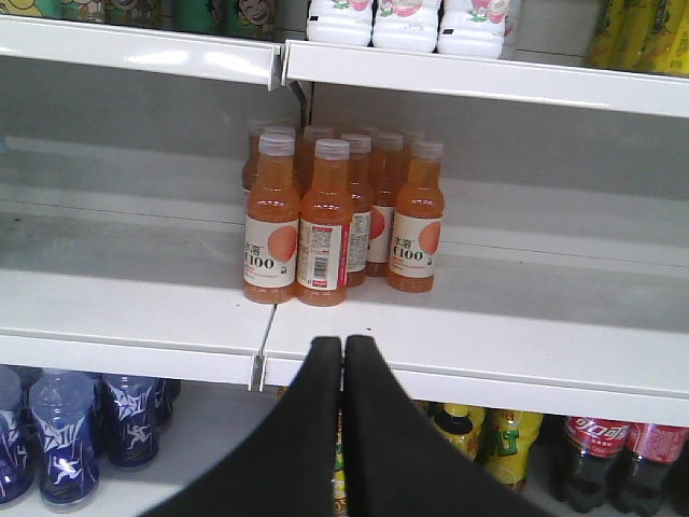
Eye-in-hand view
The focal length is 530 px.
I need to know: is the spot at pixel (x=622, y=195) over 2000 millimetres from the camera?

no

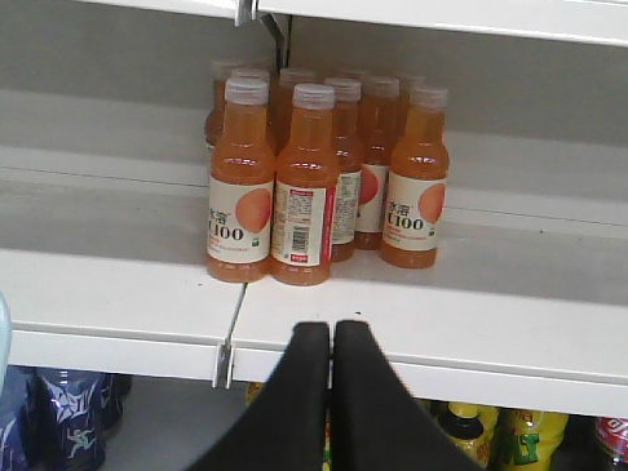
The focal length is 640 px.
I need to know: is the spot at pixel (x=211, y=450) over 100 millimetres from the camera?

no

